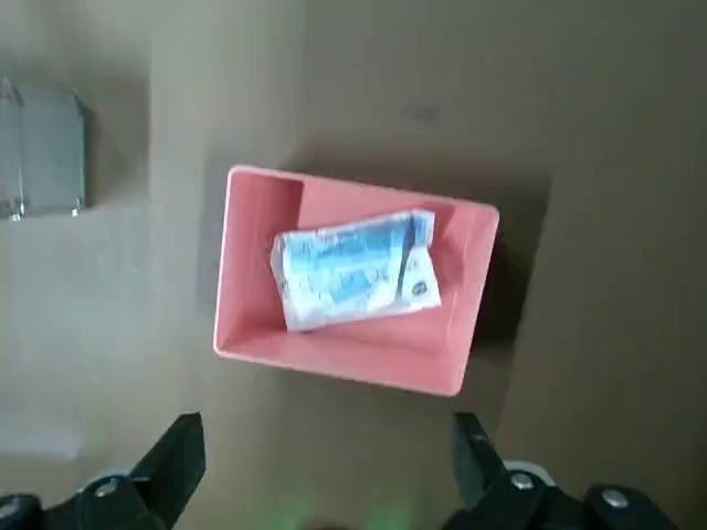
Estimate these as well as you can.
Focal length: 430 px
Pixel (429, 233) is 1.8 centimeters above the table.
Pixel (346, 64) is 0.0 centimeters above the table.
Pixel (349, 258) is 2.5 centimeters above the table.
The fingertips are 46.0 centimeters off the table.
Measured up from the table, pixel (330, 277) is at 2.5 centimeters.
